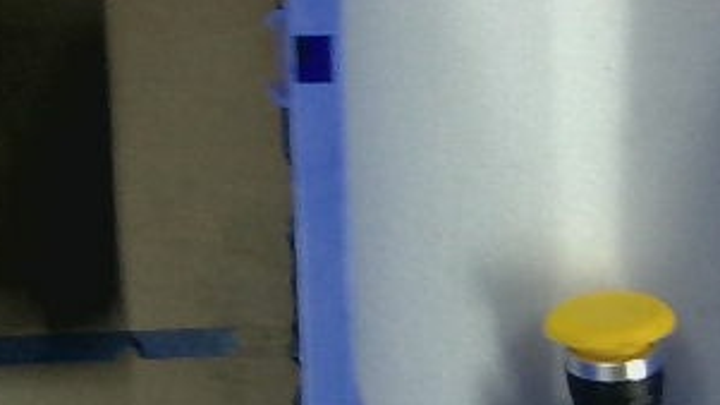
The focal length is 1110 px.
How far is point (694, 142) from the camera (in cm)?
35.5
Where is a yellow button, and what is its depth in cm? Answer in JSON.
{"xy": [618, 324], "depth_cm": 33.3}
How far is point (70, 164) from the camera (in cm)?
37.3
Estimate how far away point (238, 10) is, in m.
0.371
